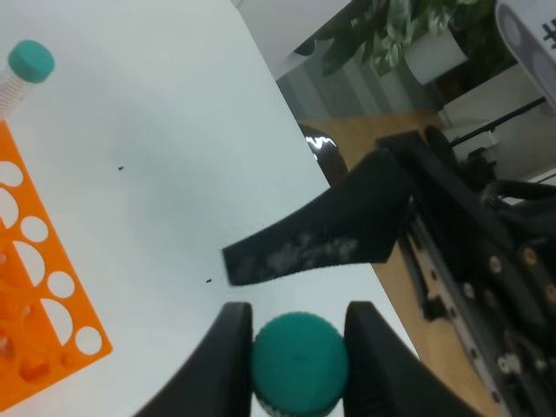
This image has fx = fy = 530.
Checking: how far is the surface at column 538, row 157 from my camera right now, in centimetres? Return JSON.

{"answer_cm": 379.8}

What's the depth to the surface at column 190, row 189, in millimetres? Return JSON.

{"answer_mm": 442}

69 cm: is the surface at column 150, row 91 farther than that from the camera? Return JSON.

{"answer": false}

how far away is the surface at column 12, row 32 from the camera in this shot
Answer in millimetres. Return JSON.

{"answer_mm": 377}

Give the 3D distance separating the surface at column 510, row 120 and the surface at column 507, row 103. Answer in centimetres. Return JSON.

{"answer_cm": 14.5}

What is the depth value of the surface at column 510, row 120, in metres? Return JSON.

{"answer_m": 3.982}

